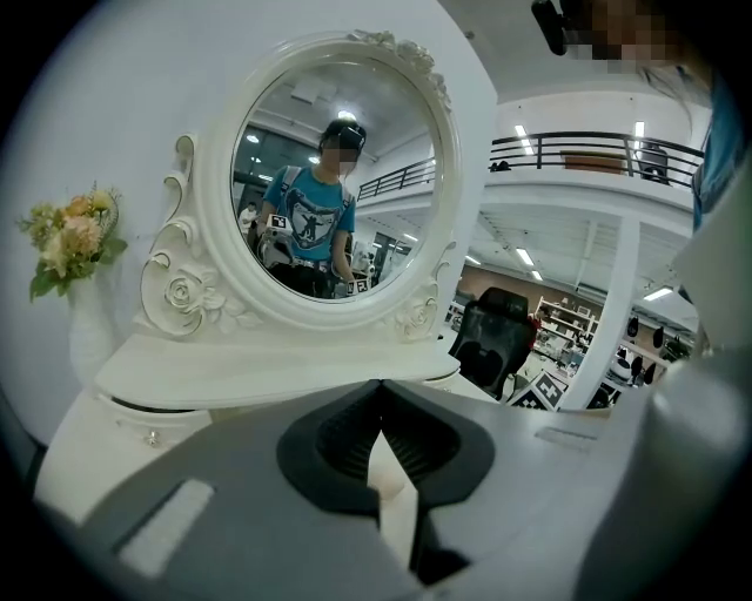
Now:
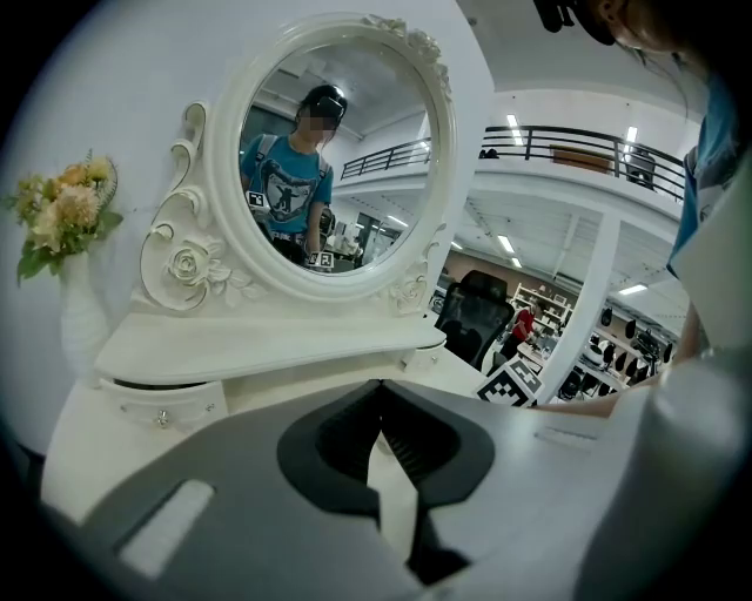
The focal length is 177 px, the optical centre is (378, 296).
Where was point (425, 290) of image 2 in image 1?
[436, 314]
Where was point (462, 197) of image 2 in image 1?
[473, 212]
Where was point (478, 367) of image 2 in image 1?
[498, 392]
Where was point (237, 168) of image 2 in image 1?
[229, 198]
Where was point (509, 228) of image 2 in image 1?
[527, 240]
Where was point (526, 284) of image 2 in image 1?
[548, 297]
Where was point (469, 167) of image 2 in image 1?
[478, 180]
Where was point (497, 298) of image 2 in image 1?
[518, 315]
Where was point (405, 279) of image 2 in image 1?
[413, 303]
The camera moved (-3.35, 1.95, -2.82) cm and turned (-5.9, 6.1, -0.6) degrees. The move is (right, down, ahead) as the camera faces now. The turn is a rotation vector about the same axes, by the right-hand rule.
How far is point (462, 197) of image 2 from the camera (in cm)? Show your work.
Match in image 1: (473, 212)
Lens distortion: too large to triangulate
Estimated depth ≈ 55.4 cm
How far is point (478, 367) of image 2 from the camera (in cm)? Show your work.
Match in image 1: (498, 392)
Lens distortion: too large to triangulate
Estimated depth ≈ 108.9 cm
